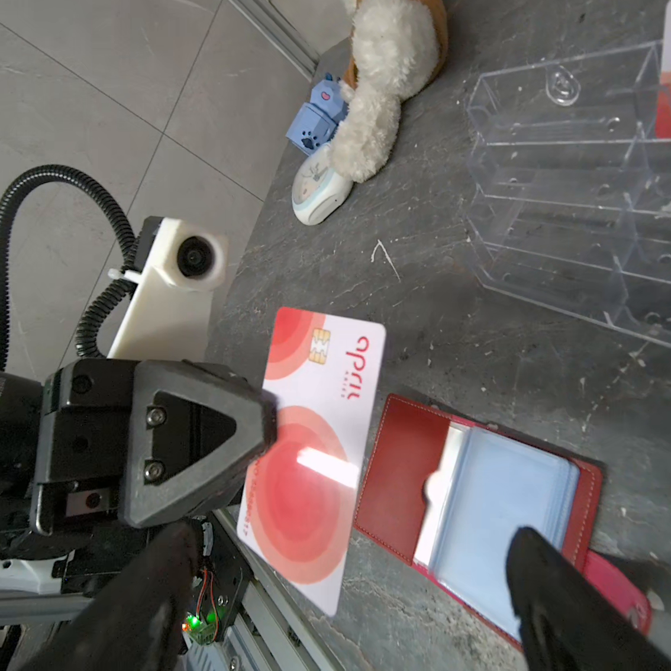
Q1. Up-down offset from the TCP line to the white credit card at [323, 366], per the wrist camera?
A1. 0.012 m up

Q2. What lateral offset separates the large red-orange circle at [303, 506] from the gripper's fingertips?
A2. 0.015 m to the left

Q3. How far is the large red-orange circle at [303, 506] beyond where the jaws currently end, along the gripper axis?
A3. Around 0.030 m

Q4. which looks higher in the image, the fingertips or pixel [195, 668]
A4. The fingertips

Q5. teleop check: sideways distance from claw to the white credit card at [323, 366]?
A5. 0.008 m to the left

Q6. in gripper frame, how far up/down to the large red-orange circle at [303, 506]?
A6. 0.025 m down

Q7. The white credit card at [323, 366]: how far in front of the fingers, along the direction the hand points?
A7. Around 0.053 m

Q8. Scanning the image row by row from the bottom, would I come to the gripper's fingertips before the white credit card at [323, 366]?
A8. Yes

